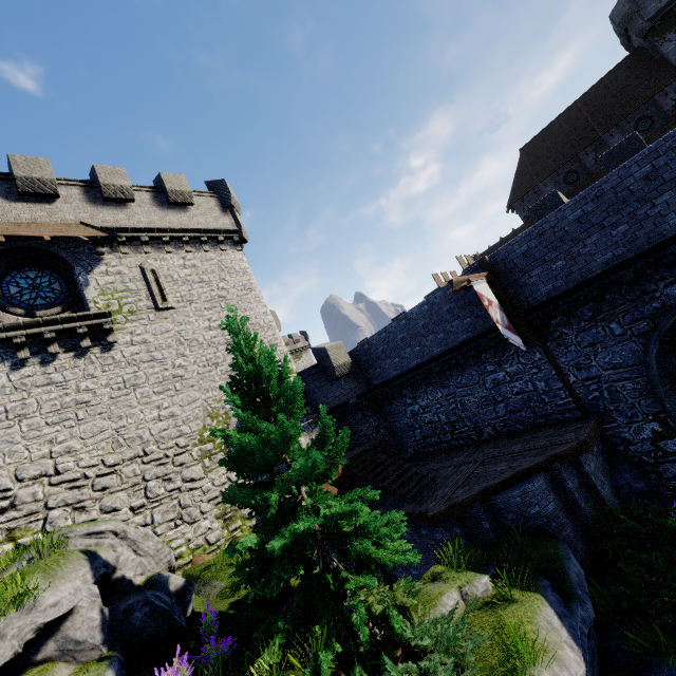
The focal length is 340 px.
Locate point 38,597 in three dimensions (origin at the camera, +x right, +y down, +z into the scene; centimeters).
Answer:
(-489, 424, 552)

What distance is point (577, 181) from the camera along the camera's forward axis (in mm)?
33250

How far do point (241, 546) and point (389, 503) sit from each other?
8.54 meters

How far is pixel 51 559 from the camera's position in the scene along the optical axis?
6.82 m

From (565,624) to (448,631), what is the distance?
2403 millimetres

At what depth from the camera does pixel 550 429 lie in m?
12.9

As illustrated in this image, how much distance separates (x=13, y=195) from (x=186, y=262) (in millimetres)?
6961

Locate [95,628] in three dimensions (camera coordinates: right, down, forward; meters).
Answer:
(-4.61, 5.53, 6.43)

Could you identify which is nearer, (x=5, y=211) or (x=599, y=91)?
(x=5, y=211)

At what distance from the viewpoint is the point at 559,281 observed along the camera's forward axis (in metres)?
12.0

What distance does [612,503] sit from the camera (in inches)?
413

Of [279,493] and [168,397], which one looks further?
[168,397]

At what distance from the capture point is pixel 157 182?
61.2ft

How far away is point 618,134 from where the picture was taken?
3041 centimetres

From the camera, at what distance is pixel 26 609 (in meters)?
5.64

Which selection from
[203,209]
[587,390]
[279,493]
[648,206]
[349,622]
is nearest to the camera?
[349,622]

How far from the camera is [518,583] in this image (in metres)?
7.25

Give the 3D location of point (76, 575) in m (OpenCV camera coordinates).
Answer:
(-5.25, 4.77, 6.79)

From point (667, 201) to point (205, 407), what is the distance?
702 inches

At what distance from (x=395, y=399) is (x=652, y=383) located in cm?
1087

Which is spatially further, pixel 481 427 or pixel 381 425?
pixel 381 425

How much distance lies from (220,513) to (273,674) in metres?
8.22

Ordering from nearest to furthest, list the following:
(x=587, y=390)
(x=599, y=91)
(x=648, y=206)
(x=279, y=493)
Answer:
(x=279, y=493) → (x=648, y=206) → (x=587, y=390) → (x=599, y=91)
